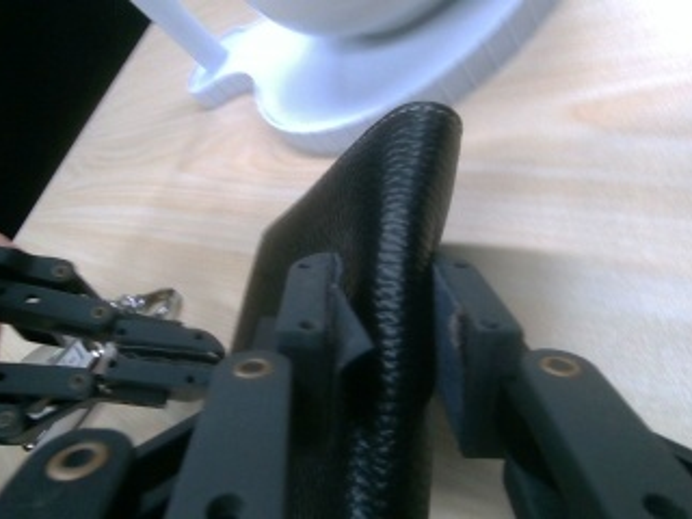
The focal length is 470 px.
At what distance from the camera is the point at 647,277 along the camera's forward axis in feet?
0.38

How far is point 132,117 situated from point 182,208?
0.666ft

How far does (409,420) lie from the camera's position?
0.09 meters

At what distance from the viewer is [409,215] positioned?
10.1 centimetres

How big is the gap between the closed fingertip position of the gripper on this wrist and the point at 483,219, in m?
0.06

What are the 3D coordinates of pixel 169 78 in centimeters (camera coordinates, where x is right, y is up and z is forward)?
(-15.8, 16.2, 41.6)

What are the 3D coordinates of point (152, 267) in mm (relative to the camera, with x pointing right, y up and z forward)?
(-110, -4, 264)

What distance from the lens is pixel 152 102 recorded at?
0.41 m

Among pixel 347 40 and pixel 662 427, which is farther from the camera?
pixel 347 40

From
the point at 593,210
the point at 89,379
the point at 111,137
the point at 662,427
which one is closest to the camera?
the point at 662,427

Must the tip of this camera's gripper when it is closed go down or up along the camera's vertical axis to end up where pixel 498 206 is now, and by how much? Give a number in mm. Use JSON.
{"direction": "up", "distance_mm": 23}

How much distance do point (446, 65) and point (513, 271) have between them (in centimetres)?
8.5

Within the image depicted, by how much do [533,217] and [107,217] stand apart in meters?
0.31

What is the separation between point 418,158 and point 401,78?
0.308 ft

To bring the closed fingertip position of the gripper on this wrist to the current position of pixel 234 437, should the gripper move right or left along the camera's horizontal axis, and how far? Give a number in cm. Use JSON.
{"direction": "left", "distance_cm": 1.9}

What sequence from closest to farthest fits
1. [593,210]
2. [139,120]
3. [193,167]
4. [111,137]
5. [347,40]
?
[593,210]
[347,40]
[193,167]
[139,120]
[111,137]

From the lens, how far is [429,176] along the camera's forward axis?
0.11 metres

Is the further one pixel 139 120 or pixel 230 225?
pixel 139 120

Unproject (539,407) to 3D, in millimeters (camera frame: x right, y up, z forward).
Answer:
(25, -19, 61)

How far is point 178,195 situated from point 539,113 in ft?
0.70

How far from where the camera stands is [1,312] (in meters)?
0.16

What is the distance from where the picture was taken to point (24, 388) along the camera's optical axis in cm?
14.5

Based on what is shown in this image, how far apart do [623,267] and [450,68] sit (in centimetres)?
9.5

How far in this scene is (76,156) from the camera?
0.47 meters

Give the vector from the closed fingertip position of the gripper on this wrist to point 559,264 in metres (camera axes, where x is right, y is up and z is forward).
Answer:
(0.052, 0.005, 0.016)

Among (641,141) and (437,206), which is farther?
(641,141)

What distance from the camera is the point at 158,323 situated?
171 mm
